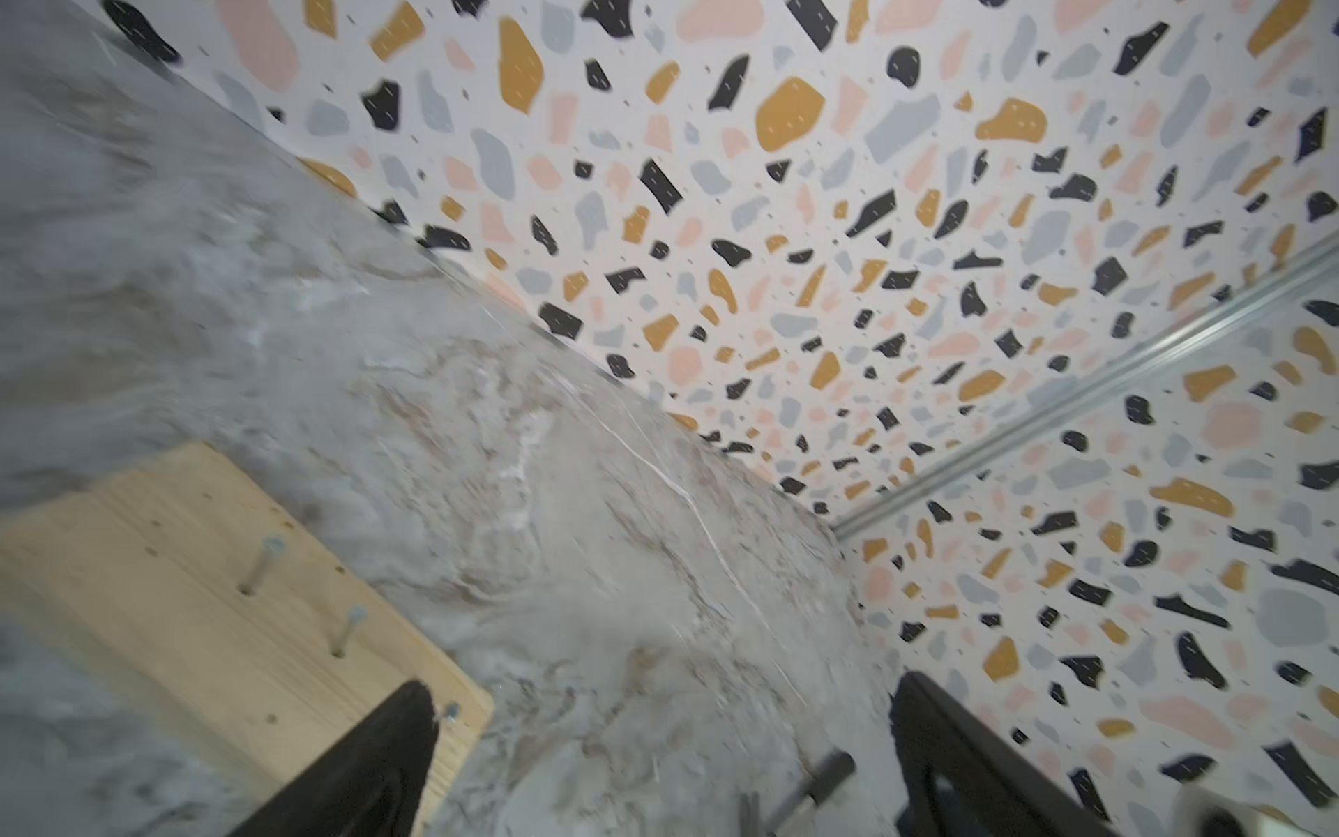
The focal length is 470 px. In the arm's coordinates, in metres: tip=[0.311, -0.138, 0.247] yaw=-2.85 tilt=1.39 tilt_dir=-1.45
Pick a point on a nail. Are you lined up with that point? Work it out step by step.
Nail: at (262, 564)
Where the gripper would land, going straight down: below the image
Gap right in the image ≈ -0.079 m
Gap up in the image ≈ 0.095 m
Image right, in the arm's axes = (cos(yaw), sin(yaw)) = (cos(-2.85), sin(-2.85)) = (-0.958, -0.287)
Image up, in the arm's axes = (-sin(yaw), cos(yaw)) = (0.287, -0.958)
Move = gap right × image right + gap up × image up = -0.079 × (-0.958, -0.287) + 0.095 × (0.287, -0.958) = (0.103, -0.068) m
Goal = tip + move = (0.311, -0.138) + (0.103, -0.068) = (0.414, -0.206) m
Distance to move = √(0.103² + (-0.068)²) = 0.123 m
Lined up (within 0.02 m)? 0.123 ≥ 0.02, so no
